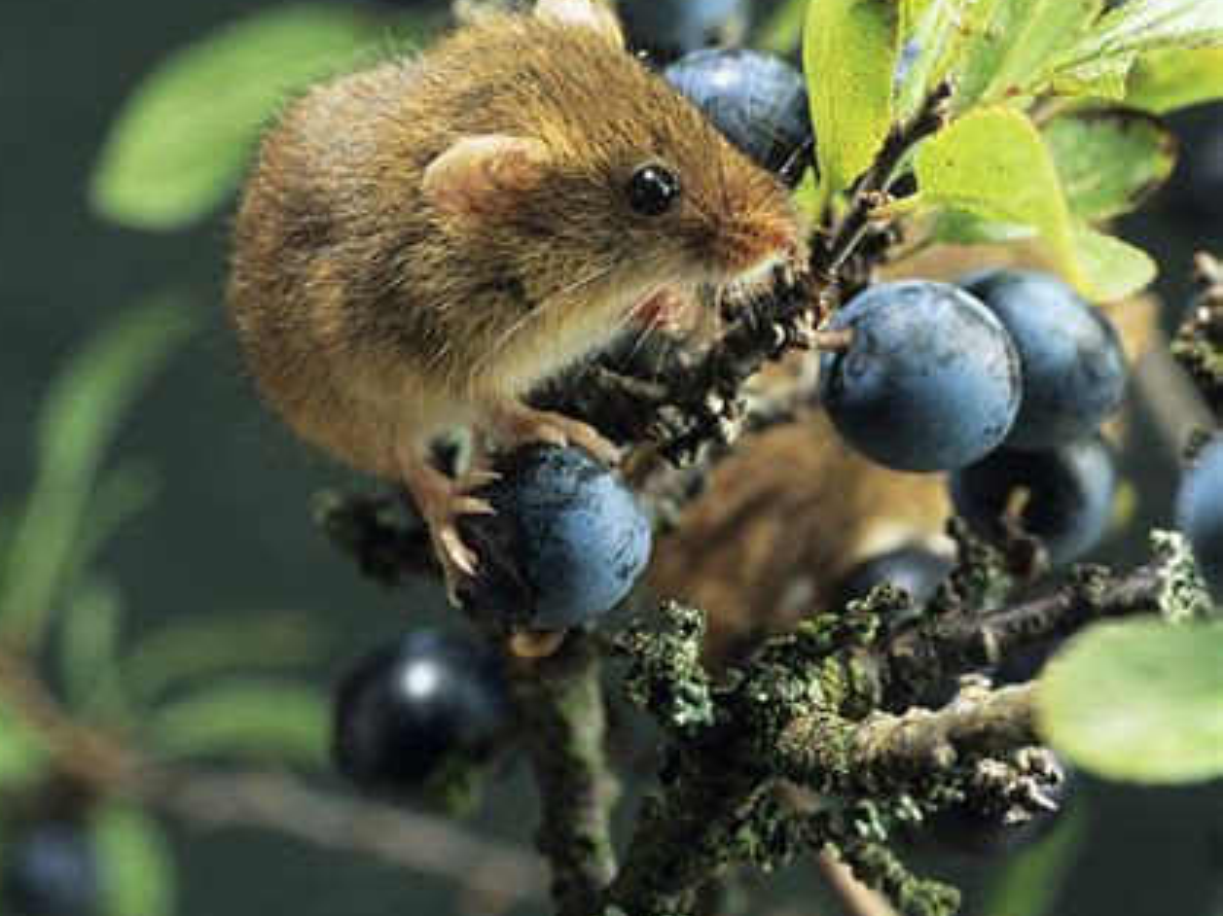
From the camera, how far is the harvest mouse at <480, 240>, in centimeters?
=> Maybe 29.0 cm.
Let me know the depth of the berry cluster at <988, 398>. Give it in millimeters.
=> Its depth is about 266 mm.
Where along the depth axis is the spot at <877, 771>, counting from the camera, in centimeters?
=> About 24.0 cm from the camera.
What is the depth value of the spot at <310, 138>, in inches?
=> Approximately 11.7 in.
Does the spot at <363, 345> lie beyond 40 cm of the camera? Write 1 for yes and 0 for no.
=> 0
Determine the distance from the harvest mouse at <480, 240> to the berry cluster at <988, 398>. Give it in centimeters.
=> Close to 4.5 cm.
